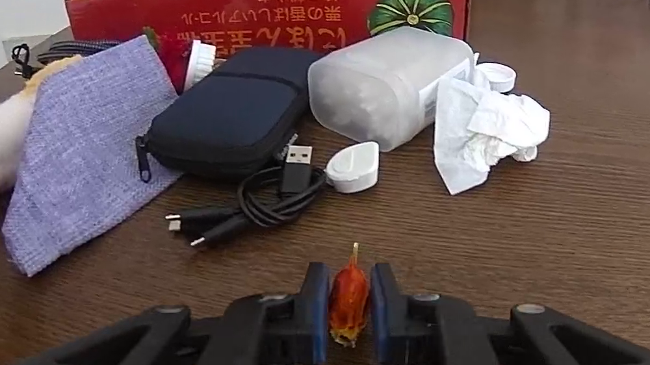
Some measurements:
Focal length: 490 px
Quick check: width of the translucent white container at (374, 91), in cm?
9.9 cm
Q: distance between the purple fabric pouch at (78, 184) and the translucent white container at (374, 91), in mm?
158 mm
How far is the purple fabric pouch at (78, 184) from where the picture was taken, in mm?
214 mm
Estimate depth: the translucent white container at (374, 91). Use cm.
24.6 cm
